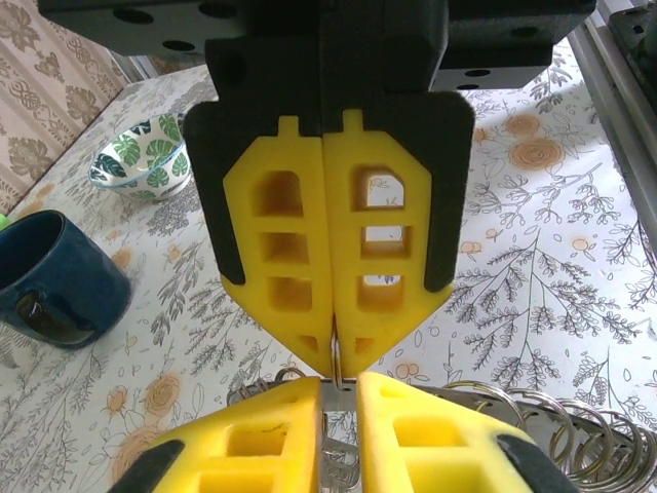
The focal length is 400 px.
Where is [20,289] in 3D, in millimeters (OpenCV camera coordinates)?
(-213, 29, 270)

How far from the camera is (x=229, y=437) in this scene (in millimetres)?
71

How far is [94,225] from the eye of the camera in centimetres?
45.6

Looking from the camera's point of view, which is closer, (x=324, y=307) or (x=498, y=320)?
(x=324, y=307)

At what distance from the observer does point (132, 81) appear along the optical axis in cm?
76.9

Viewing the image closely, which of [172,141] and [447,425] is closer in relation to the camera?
[447,425]

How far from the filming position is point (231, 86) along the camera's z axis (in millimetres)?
74

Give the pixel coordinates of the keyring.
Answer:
[335,376]

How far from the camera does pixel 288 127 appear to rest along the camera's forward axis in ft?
0.24

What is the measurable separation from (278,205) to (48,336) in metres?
0.27

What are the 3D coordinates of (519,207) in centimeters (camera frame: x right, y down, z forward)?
(13.6, -2.8, 28.8)

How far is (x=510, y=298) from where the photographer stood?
247mm

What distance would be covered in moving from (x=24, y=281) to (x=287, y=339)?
267 mm

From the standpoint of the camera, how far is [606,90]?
0.34m

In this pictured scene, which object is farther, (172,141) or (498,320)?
(172,141)

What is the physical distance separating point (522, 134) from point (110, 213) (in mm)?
441

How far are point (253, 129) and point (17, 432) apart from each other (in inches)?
13.86

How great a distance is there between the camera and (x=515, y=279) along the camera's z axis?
0.831 feet
